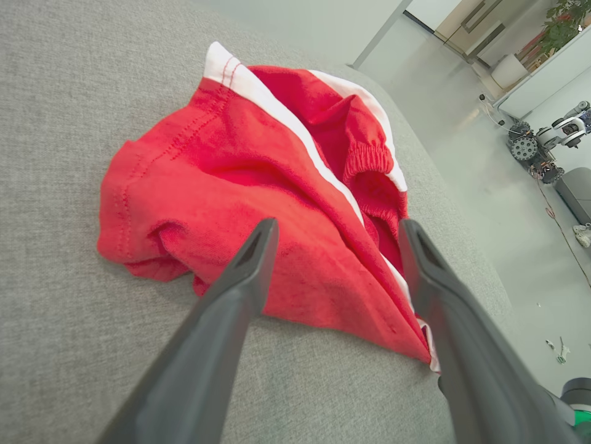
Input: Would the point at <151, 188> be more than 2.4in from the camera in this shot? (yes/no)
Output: yes
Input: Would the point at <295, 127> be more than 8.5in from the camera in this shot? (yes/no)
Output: no
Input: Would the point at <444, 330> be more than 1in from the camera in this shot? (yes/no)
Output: yes
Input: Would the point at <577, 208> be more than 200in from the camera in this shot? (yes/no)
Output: no
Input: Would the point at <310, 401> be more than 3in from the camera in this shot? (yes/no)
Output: yes
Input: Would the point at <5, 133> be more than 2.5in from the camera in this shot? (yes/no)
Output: yes
